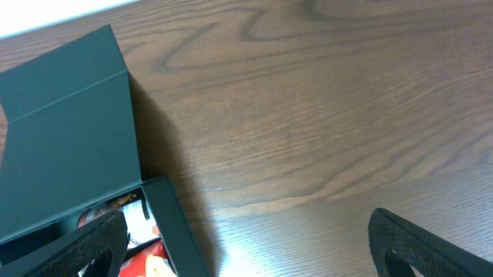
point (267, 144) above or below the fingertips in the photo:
Above
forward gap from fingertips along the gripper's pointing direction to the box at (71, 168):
196 mm
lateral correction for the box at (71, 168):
Left
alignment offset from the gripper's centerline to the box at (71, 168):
Left by 221 mm, down by 95 mm
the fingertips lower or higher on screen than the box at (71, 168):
Lower
